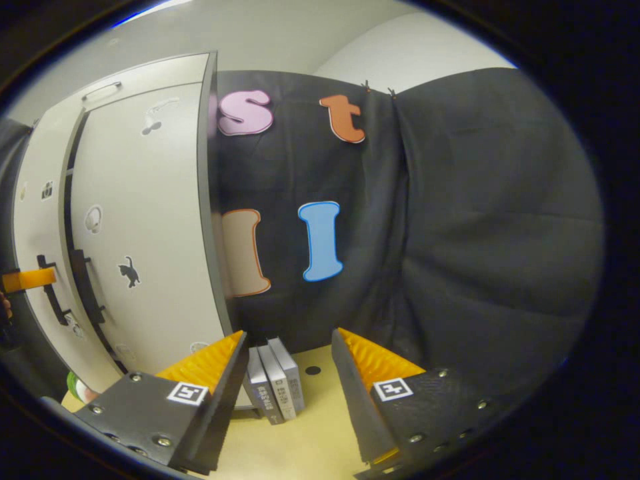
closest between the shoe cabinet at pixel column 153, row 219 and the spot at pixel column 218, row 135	The shoe cabinet at pixel column 153, row 219
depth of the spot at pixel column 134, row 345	22.3 cm
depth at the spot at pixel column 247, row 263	60.1 cm
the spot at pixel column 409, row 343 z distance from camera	76.2 cm
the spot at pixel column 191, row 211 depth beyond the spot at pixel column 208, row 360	17.3 cm
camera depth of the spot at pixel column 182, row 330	26.4 cm
